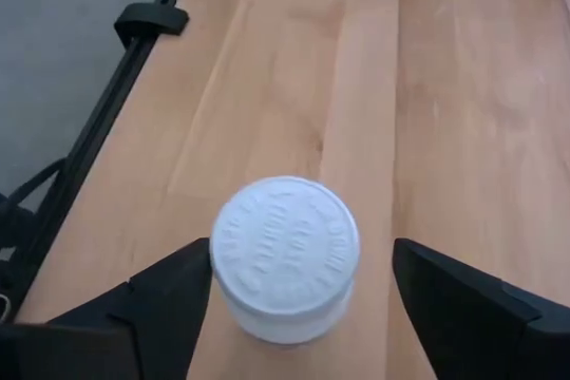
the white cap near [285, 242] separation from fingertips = 12 millimeters.
